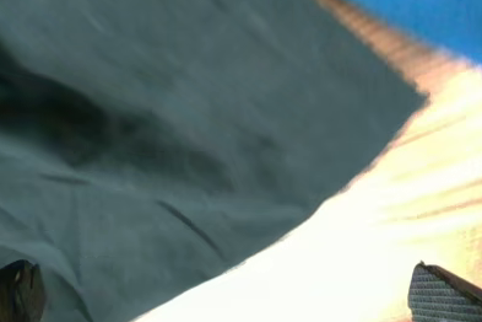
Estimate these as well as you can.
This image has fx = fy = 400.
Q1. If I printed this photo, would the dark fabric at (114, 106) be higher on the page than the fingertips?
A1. Yes.

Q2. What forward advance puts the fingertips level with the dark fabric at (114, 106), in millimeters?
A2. Something like 142 millimeters.

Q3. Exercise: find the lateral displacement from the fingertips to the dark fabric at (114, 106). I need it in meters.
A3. For the dark fabric at (114, 106): 0.065 meters left.

